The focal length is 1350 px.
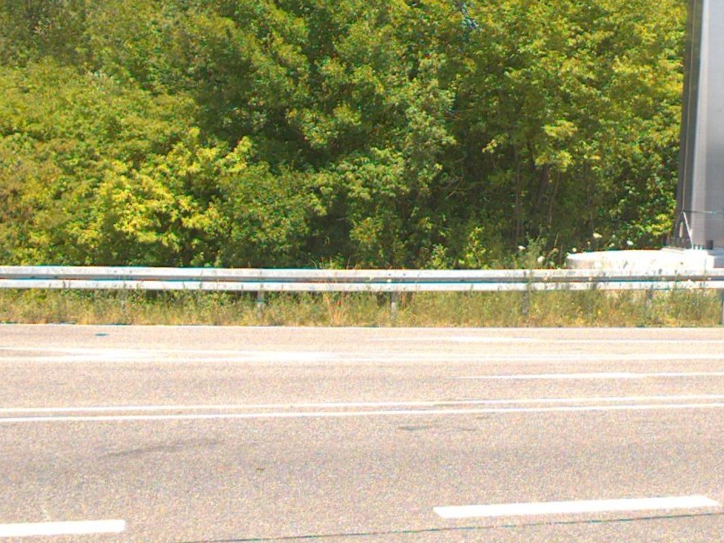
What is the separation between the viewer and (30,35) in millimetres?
32597

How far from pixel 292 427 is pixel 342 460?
1.17 meters

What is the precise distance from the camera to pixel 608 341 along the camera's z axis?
17.0 metres

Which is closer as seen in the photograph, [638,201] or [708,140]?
[708,140]

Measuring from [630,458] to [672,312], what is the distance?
42.1 ft

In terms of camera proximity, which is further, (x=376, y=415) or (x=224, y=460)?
(x=376, y=415)

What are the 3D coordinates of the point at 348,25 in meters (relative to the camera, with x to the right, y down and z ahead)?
(-0.22, -3.83, 21.93)

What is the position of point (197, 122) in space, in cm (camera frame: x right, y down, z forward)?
(-273, -237, 2274)

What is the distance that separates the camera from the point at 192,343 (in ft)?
54.2

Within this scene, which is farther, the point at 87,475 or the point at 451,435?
the point at 451,435

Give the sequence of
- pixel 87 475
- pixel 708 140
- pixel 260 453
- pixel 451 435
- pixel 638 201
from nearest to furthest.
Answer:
pixel 87 475 → pixel 260 453 → pixel 451 435 → pixel 708 140 → pixel 638 201

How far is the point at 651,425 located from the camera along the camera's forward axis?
949 centimetres

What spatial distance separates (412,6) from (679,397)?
12850 millimetres

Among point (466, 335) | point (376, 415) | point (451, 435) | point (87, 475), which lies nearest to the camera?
point (87, 475)

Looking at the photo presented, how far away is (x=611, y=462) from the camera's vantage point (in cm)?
802

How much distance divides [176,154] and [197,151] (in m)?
1.02

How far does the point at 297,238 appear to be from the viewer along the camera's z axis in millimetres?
22622

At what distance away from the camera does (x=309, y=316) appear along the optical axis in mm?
20145

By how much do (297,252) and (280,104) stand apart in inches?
98.9

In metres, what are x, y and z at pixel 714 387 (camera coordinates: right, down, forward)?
(3.11, 0.99, 11.74)

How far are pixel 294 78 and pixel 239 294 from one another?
352 cm

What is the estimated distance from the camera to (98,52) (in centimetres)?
3166

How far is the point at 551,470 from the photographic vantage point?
7837 mm
